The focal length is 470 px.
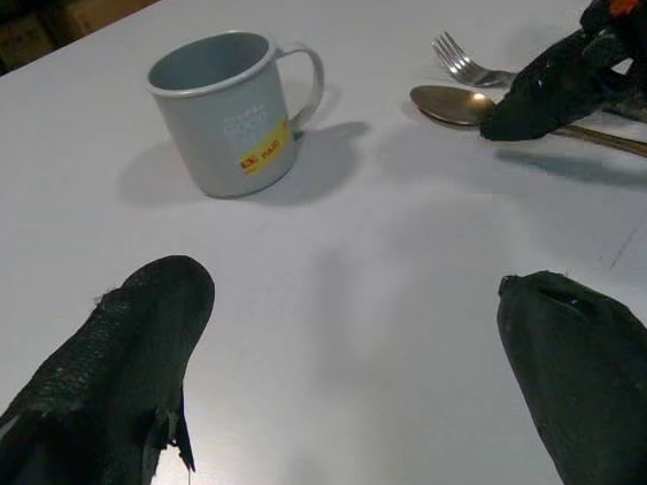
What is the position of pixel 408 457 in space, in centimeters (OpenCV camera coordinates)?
(3.3, 8.4, 18.2)

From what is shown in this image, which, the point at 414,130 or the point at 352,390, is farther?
the point at 414,130

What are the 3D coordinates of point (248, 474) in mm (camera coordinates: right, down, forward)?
(-30, 94, 188)

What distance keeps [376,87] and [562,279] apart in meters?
0.32

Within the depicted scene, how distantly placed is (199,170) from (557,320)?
0.841 ft

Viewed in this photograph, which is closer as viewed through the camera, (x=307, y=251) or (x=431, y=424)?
(x=431, y=424)

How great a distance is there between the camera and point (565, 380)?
79 mm

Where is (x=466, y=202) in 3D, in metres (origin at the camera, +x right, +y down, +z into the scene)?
(0.081, -0.022, 0.271)

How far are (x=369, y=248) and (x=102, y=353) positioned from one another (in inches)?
8.06

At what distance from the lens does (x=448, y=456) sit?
0.18m

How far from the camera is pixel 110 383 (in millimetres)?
61

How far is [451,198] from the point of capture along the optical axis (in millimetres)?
276

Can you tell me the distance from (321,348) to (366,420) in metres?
0.04

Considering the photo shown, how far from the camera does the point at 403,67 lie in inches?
15.28

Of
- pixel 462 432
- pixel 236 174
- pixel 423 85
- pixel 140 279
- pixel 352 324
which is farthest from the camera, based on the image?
pixel 423 85

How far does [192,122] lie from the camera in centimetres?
26.7

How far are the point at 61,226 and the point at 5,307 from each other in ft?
0.22

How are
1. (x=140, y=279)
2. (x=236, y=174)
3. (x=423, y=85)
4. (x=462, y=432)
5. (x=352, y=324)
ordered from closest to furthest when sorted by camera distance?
1. (x=140, y=279)
2. (x=462, y=432)
3. (x=352, y=324)
4. (x=236, y=174)
5. (x=423, y=85)

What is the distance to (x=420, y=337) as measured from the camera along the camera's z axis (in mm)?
217

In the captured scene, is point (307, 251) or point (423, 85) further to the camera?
point (423, 85)

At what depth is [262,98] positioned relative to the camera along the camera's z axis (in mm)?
274

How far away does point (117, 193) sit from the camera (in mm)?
338

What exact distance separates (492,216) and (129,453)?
0.762ft
